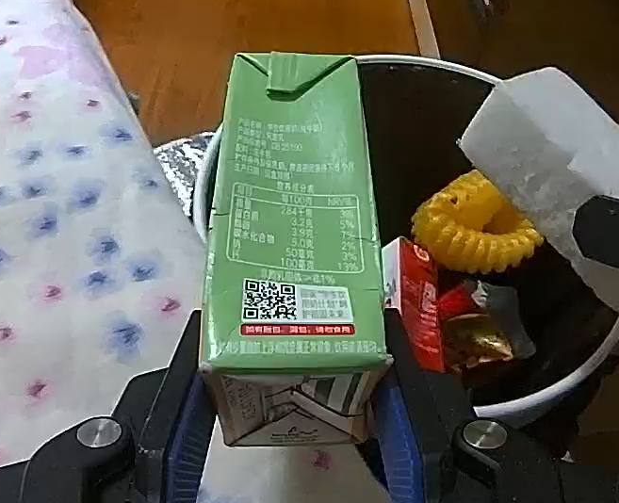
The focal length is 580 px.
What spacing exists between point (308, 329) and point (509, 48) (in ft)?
1.786

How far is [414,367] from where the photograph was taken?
99mm

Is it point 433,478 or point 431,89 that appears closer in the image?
point 433,478

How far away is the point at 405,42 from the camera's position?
112.1cm

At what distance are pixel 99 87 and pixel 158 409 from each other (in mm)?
199

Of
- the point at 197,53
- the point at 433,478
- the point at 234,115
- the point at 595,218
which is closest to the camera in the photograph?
the point at 433,478

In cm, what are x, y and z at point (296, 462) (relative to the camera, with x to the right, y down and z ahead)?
(-0.3, 6.0, 15.8)

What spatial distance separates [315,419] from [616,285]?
11.0 centimetres

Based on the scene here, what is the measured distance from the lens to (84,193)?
0.665 ft

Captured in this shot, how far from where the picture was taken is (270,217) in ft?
0.365

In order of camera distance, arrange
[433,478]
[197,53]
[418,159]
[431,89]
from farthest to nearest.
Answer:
[197,53]
[418,159]
[431,89]
[433,478]

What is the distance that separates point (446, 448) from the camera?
7.9 centimetres

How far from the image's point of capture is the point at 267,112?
12.5 centimetres

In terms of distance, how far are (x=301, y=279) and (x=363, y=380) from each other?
0.069ft

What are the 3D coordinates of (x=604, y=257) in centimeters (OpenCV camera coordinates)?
(8.1, 0.4, 14.6)

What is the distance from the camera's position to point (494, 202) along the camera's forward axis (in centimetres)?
29.5

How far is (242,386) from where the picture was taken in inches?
3.86

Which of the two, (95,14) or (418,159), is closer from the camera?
(418,159)

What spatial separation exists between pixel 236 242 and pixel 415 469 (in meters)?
0.053

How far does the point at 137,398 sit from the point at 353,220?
2.09 inches

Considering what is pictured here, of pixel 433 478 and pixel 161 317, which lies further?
pixel 161 317

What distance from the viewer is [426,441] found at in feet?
0.265

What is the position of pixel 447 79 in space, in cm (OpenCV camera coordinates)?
(7.6, -9.2, 30.1)
